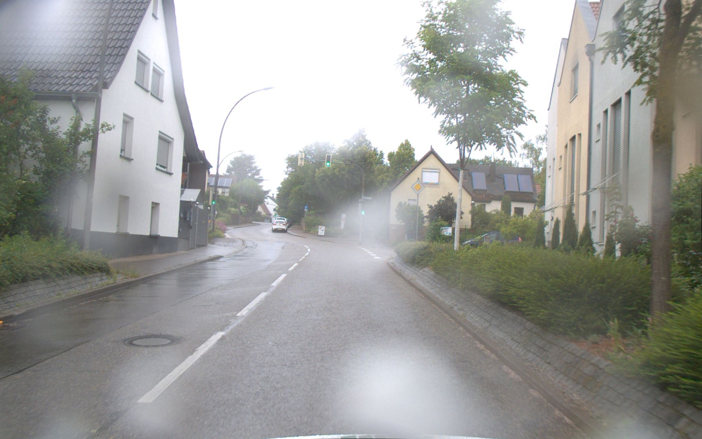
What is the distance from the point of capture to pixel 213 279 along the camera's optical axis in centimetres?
1467

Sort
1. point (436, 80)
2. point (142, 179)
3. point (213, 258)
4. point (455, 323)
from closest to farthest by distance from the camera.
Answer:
point (455, 323) → point (436, 80) → point (142, 179) → point (213, 258)

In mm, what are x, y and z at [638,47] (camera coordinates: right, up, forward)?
(3553, 2023, 7430)

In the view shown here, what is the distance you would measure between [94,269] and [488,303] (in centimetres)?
826

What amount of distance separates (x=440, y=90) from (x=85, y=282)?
9.03 metres

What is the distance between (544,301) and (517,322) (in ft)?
2.90

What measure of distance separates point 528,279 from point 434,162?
43.3 metres

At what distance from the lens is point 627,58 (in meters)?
7.21

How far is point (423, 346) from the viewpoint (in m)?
7.23

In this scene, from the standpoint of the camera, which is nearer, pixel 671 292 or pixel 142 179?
pixel 671 292

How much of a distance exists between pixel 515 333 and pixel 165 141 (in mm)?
17281

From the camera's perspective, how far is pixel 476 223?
4469 cm

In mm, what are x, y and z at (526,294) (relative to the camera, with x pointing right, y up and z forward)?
(2026, -892, 7053)

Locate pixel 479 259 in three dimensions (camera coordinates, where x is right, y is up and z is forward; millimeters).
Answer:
(2084, -709, 10008)

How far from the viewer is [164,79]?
2071 cm

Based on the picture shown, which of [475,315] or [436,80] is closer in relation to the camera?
[475,315]

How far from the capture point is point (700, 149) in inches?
533

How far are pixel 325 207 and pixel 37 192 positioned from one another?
60.7 meters

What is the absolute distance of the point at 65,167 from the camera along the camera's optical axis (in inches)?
577

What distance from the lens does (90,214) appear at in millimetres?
15636

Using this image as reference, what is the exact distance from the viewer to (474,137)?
1543cm

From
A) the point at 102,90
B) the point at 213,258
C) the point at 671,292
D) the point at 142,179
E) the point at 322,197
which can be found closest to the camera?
the point at 671,292

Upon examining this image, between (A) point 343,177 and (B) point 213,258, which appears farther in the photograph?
(A) point 343,177
